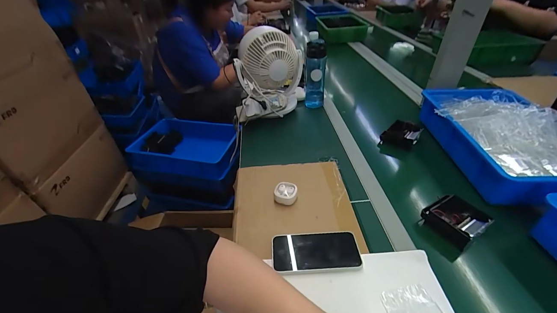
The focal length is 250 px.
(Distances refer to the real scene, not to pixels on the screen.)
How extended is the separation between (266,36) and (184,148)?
0.756 m

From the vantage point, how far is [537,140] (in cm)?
57.0

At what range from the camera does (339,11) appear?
2.357 metres

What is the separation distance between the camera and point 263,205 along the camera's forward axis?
563 mm

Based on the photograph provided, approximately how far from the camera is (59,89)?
160.9 centimetres

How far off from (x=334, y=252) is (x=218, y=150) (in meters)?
0.945

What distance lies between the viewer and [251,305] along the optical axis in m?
0.302

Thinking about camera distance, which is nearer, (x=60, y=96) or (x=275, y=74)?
(x=275, y=74)

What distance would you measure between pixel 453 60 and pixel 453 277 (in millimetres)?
754

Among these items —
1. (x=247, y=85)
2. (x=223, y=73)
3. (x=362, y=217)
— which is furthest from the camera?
(x=223, y=73)

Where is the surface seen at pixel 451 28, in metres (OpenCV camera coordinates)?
(0.555, -0.411, 0.818)

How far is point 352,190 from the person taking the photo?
0.602m

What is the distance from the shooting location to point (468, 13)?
0.775 meters

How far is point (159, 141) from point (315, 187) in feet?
3.093

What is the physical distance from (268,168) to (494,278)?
59.6cm

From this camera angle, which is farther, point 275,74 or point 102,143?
point 102,143

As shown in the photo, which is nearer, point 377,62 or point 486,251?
point 486,251

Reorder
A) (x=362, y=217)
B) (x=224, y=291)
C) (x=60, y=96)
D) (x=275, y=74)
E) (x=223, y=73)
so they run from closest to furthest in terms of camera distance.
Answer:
1. (x=224, y=291)
2. (x=362, y=217)
3. (x=275, y=74)
4. (x=223, y=73)
5. (x=60, y=96)

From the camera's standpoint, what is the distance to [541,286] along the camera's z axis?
0.529 metres

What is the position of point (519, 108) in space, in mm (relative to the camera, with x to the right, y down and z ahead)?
(607, -120, 641)

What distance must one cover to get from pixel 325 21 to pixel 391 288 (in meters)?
2.407

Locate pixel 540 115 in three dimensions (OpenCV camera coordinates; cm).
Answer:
(63.7, -9.9, 62.0)

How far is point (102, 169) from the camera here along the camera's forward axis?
5.808ft
